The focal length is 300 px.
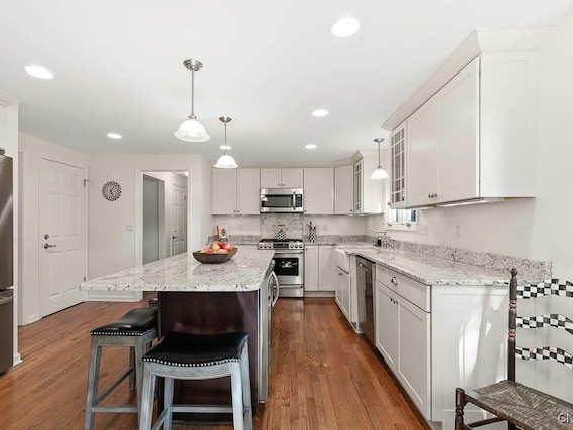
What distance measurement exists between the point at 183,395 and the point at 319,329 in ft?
6.48

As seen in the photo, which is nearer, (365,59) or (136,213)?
(365,59)

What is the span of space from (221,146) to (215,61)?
2182 millimetres

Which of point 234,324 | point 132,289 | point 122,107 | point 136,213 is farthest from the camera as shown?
point 136,213

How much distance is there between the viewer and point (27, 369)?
249 cm

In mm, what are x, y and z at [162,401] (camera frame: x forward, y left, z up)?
(1761, 730, -1094)

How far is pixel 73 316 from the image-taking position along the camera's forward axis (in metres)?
3.85

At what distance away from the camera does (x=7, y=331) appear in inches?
95.5

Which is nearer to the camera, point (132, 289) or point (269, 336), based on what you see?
point (132, 289)

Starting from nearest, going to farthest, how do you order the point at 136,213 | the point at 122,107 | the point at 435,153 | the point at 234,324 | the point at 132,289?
the point at 132,289 < the point at 234,324 < the point at 435,153 < the point at 122,107 < the point at 136,213

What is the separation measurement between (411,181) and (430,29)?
127cm

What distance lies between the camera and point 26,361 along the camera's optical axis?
8.65ft

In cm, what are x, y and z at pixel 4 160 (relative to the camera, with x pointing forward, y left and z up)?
(239, 230, 44)

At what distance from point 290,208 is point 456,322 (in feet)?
12.0

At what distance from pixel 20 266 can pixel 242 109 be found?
3.19 meters

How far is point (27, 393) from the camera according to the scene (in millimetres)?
2147

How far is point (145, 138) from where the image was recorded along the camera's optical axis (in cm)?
377

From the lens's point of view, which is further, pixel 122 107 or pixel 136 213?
pixel 136 213

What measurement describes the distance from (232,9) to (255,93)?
97cm

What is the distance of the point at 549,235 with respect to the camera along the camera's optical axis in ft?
5.68

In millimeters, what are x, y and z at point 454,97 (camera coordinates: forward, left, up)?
(2027, -1090, 767)

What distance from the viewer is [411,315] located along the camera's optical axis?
6.63 ft

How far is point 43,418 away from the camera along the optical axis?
187cm
